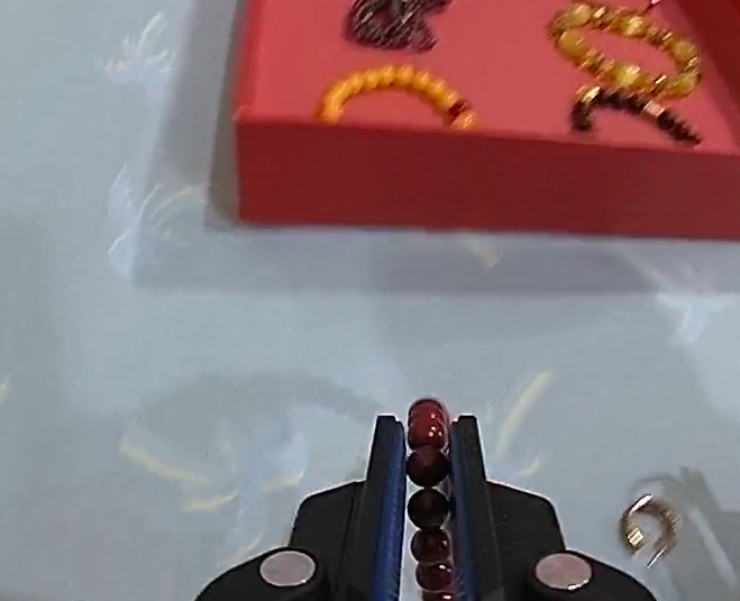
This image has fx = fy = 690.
Find the distance between the spot at pixel (x=704, y=152) and the camera. [inches] Digits only.
7.9
is the spot at pixel (x=74, y=173) nearer to camera compared to the spot at pixel (x=82, y=392)
Return a boolean.
False
Need depth of the spot at pixel (x=299, y=222) from the camera. [inches] Digits only.
8.8
Who is nearer to the camera, the spot at pixel (x=81, y=517) or the spot at pixel (x=431, y=212)?
spot at pixel (x=81, y=517)
How far do you reckon the spot at pixel (x=74, y=173) is from the spot at pixel (x=81, y=517)? [inches] Digits only.
4.8
